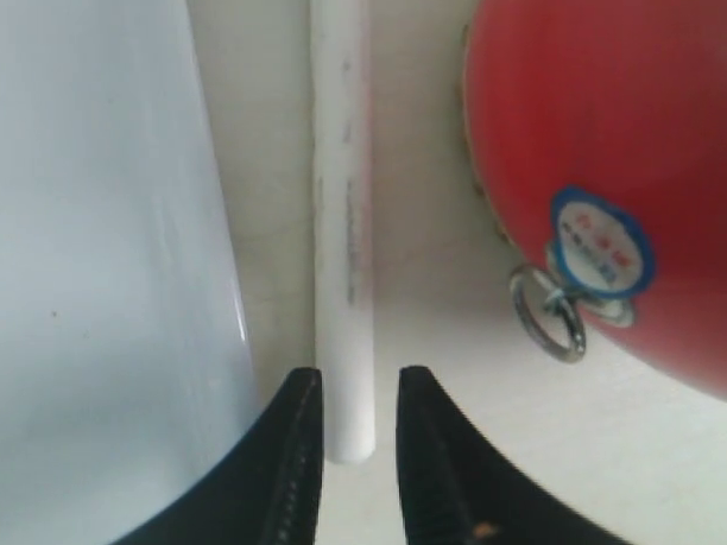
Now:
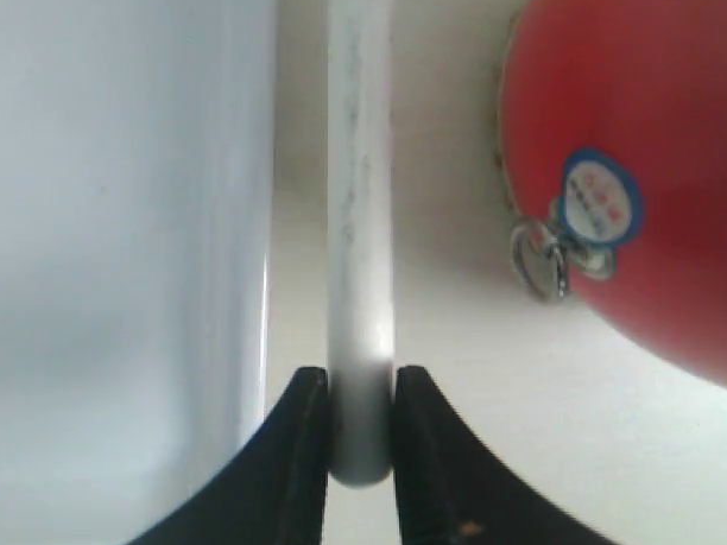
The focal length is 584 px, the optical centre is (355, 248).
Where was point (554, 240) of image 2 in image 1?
[559, 292]
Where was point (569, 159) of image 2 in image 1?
[556, 200]
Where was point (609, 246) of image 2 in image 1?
[625, 297]
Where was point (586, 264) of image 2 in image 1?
[600, 310]
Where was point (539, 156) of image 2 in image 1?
[521, 193]
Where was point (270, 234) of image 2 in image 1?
[243, 323]
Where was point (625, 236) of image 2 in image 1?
[640, 285]
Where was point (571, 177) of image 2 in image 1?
[563, 220]
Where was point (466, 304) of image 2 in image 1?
[476, 351]
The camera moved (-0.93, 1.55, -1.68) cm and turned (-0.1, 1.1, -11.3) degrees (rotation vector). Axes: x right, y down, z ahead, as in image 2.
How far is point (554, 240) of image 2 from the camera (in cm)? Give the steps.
Same point in image 1: (559, 292)
Lens distortion: small
Corrected for the turn = (559, 292) rotated by (0.1, -1.1, 11.3) degrees = (534, 328)
Parallax in y = 328 − 240 = 88 px
Pixels from centre = 328 − 248 = 80 px
Depth = (focal length × move down − pixels from centre × move ahead) ÷ parallax = (584 × 1.55 − 80 × (-1.68)) ÷ 88 = (905.2 − (-134.4)) ÷ 88 = 1039.6 ÷ 88 = 11.8 cm
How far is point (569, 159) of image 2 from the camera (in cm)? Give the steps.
Same point in image 1: (556, 200)
Lens distortion: small
Corrected for the turn = (556, 200) rotated by (0.1, -1.1, 11.3) degrees = (549, 238)
Parallax in y = 238 − 159 = 79 px
Pixels from centre = 238 − 248 = -10 px
Depth = (focal length × move down − pixels from centre × move ahead) ÷ parallax = (584 × 1.55 − (-10) × (-1.68)) ÷ 79 = (905.2 − 16.8) ÷ 79 = 888.4 ÷ 79 = 11.2 cm
